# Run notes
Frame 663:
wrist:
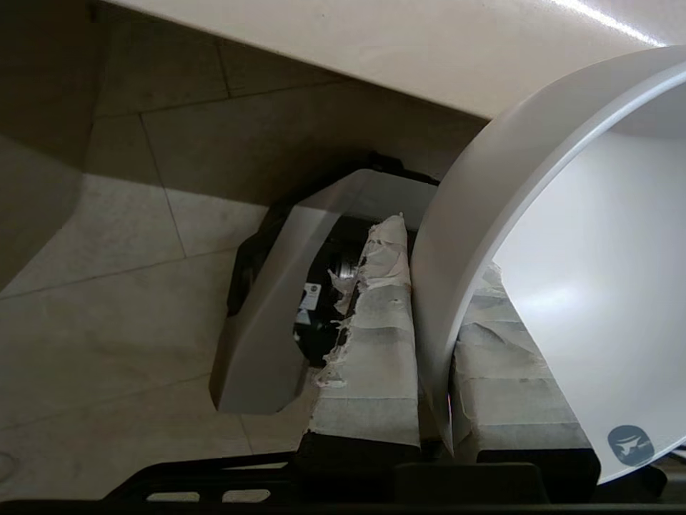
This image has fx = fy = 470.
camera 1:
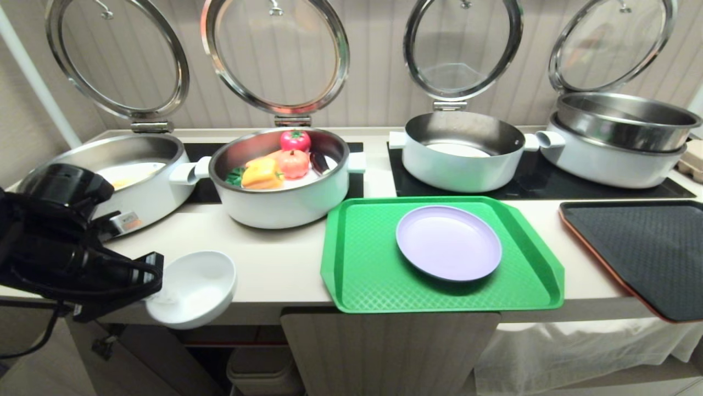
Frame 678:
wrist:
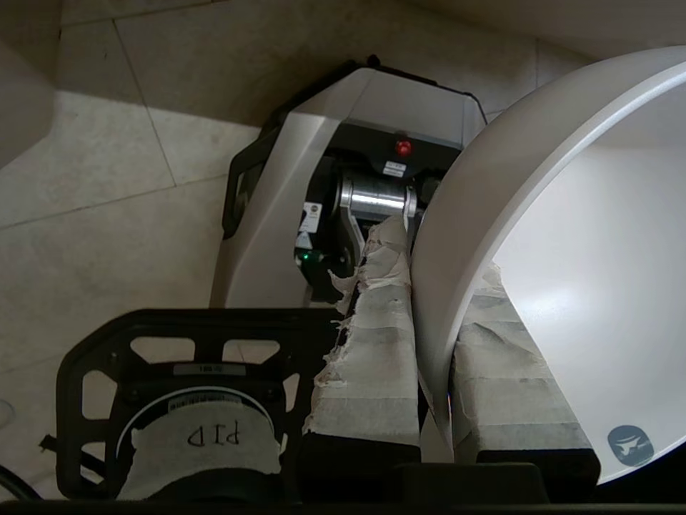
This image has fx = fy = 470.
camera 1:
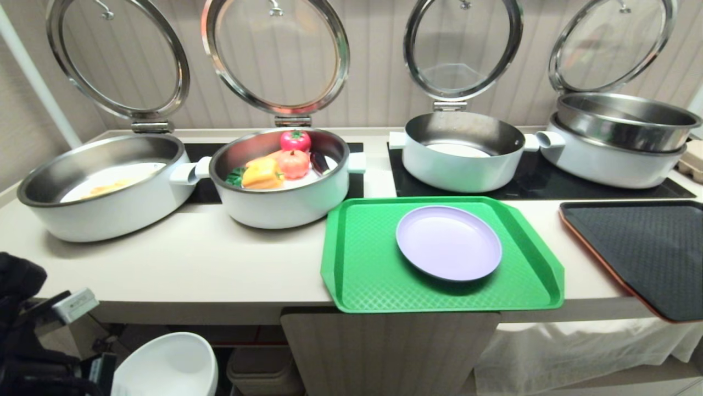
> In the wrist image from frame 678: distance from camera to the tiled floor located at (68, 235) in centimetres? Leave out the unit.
105.6
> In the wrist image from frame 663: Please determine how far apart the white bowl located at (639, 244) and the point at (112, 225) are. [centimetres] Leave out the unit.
109.8
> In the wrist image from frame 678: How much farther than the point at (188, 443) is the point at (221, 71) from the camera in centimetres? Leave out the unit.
75.0
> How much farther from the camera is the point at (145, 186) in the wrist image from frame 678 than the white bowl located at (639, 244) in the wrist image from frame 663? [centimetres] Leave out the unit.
89.7
